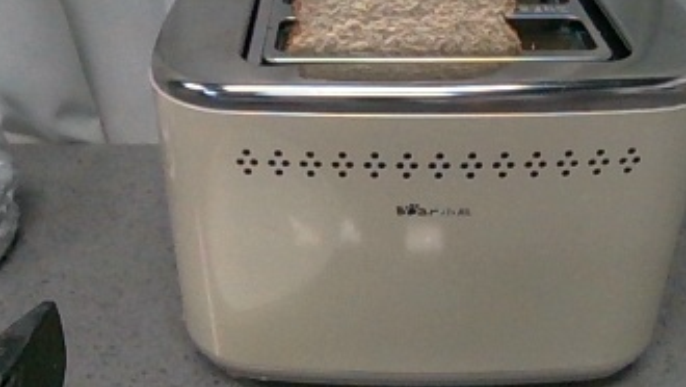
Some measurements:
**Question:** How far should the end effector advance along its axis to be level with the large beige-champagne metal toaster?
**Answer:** around 222 mm

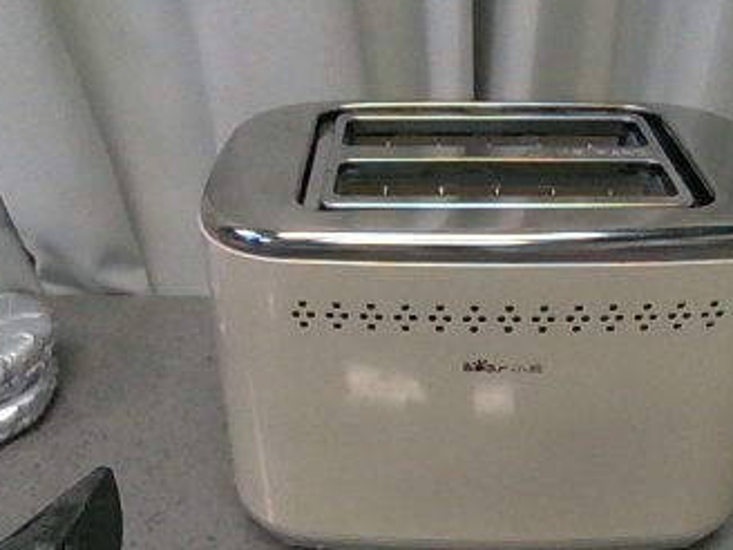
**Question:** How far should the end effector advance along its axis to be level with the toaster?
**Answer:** around 222 mm

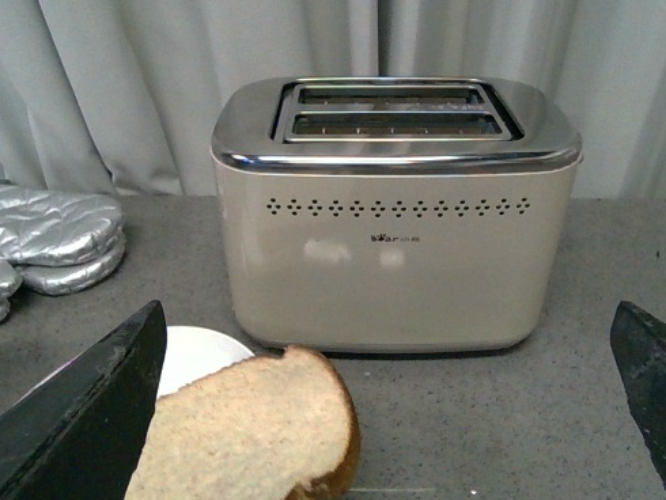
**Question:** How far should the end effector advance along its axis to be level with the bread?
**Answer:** around 109 mm

